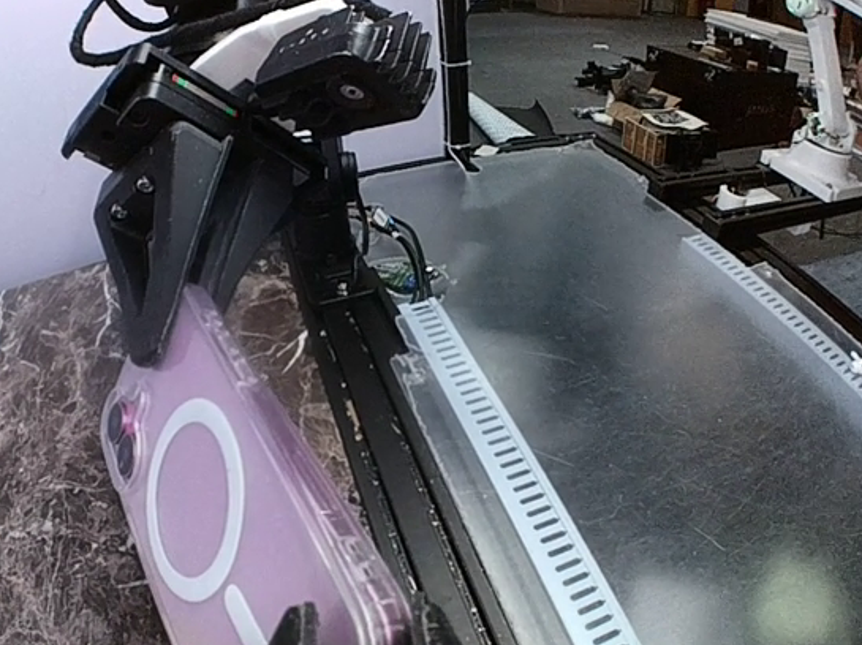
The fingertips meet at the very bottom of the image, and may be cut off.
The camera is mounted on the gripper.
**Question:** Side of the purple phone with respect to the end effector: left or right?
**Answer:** Left.

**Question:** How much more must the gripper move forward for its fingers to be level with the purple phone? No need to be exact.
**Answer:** ~0.03 metres.

